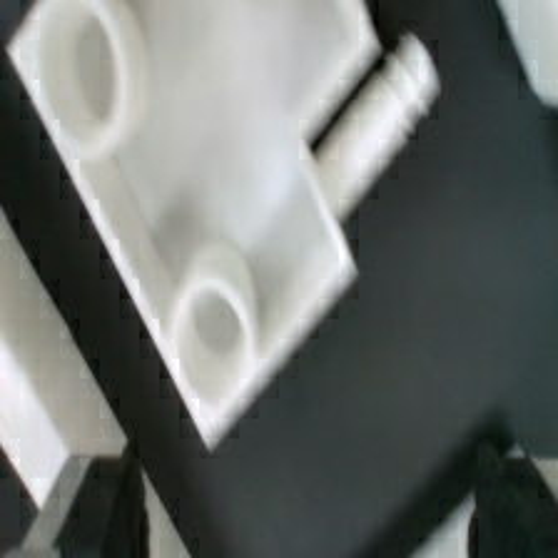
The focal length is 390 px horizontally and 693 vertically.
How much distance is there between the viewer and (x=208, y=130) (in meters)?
0.162

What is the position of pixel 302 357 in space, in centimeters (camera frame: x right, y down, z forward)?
(0.9, 2.2, 18.2)

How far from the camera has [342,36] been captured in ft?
0.512

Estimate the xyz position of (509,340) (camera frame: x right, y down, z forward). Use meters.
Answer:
(0.105, 0.017, 0.182)

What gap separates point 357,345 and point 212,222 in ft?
0.238

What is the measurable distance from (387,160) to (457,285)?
0.046 metres

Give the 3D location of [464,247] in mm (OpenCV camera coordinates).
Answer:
(80, -7, 175)

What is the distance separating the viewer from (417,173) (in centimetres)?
16.8

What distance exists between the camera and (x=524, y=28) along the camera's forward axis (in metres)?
0.153

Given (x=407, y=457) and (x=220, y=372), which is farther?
(x=407, y=457)

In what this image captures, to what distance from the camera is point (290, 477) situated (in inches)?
7.59

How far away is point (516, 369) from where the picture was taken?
18.5cm

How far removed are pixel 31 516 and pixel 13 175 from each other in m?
0.095

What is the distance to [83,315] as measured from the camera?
0.176 metres

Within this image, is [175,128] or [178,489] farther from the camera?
[178,489]

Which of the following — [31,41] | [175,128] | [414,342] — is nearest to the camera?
[31,41]

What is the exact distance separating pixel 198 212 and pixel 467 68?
0.116m

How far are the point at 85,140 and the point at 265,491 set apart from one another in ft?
0.391

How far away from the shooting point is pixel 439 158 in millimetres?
167

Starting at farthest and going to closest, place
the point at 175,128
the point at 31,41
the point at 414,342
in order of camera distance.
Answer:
the point at 414,342 > the point at 175,128 > the point at 31,41

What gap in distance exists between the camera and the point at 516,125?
0.166 meters

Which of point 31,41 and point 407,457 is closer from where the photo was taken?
point 31,41

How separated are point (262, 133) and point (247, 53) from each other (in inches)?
0.73
